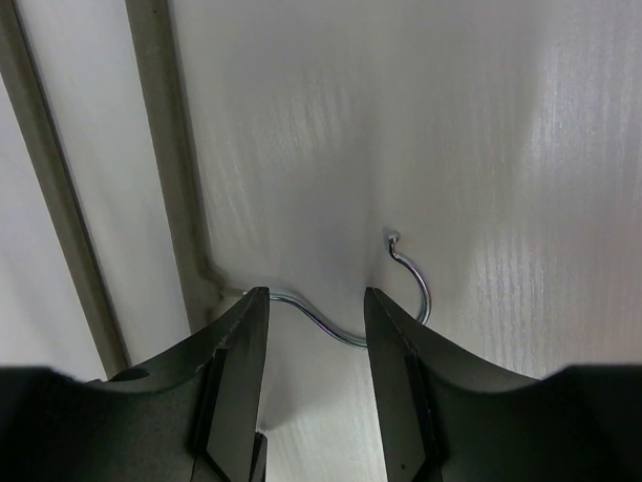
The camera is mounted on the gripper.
Question: What is the depth value of pixel [342, 270]?
Answer: 0.150m

Question: More than 0.2m between the camera and pixel [615, 347]? (yes/no)
Answer: No

Question: Estimate the distance between the camera and pixel [373, 42].
Answer: 0.114m

Question: Give me the depth of pixel [276, 430].
Answer: 0.203m

Question: Depth estimate for pixel [198, 226], please.
Answer: 0.159m

Question: What's the extra depth of pixel [235, 283] beyond pixel [627, 335]?
Answer: 0.037m

